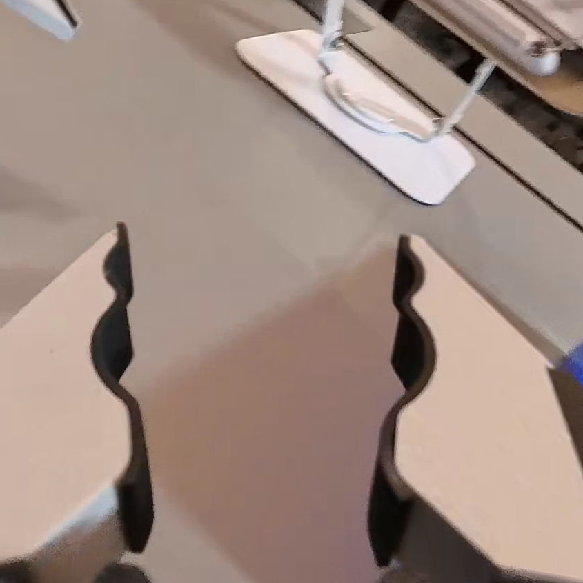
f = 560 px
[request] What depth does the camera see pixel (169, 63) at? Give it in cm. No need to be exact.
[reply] Pixel (169, 63) lies at roughly 41 centimeters from the camera.
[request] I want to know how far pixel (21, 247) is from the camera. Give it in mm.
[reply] The depth of pixel (21, 247) is 245 millimeters.
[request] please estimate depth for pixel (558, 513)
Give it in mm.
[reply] Pixel (558, 513) has a depth from the camera of 69 millimeters.
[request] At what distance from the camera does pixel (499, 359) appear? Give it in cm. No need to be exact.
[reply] From the viewpoint of this photo, pixel (499, 359) is 9 centimeters away.
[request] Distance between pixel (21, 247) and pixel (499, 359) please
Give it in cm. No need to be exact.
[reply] The 3D distance between pixel (21, 247) and pixel (499, 359) comes to 22 centimeters.
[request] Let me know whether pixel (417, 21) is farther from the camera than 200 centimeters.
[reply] yes
